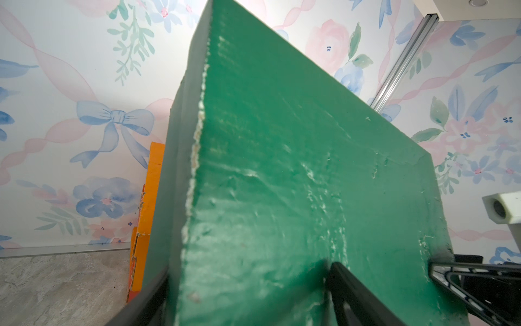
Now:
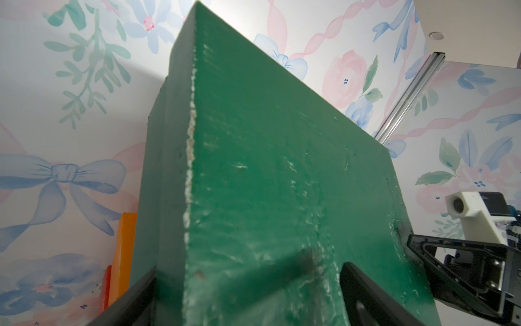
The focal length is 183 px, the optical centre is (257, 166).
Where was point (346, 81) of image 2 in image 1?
[329, 48]
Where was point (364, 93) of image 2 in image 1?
[351, 59]
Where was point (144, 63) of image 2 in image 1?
[163, 40]
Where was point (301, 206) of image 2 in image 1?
moved
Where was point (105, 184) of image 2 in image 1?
[141, 127]
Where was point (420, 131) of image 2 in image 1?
[414, 93]
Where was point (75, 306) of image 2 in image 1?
[125, 221]
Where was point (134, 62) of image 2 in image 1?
[156, 39]
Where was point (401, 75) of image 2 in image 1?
[391, 40]
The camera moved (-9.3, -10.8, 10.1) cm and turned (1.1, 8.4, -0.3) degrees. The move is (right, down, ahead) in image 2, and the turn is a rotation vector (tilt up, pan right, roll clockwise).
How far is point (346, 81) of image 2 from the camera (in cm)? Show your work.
In image 1: (329, 48)
Lens distortion: small, but non-square pixels can throw off triangulation
Depth by eye ~ 45.4 cm
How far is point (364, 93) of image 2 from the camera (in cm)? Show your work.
In image 1: (351, 59)
Lens distortion: small, but non-square pixels can throw off triangulation
Depth by eye ~ 50.7 cm
